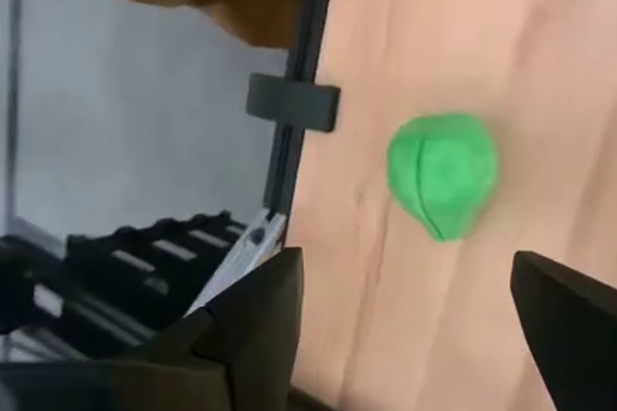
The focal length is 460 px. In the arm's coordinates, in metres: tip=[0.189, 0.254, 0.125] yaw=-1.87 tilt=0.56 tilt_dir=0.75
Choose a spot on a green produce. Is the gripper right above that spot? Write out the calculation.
Green produce: pixel (442, 174)
Where the gripper would land: (505, 209)
Gap right in the picture: about -0.017 m
Gap up in the picture: about 0.019 m
Picture right, in the arm's axes = (cos(yaw), sin(yaw)) = (cos(-1.87), sin(-1.87)) = (-0.295, -0.956)
Picture up, in the arm's axes = (-sin(yaw), cos(yaw)) = (0.956, -0.295)
Move = gap right * picture right + gap up * picture up = -0.017 * (-0.295, -0.956) + 0.019 * (0.956, -0.295) = (0.023, 0.011) m
Target = tip + move = (0.189, 0.254) + (0.023, 0.011) = (0.212, 0.265) m
Length of the move = sqrt(0.023^2 + 0.011^2) = 0.025 m
Lined up (within 0.02 m)? 0.025 >= 0.02, so no
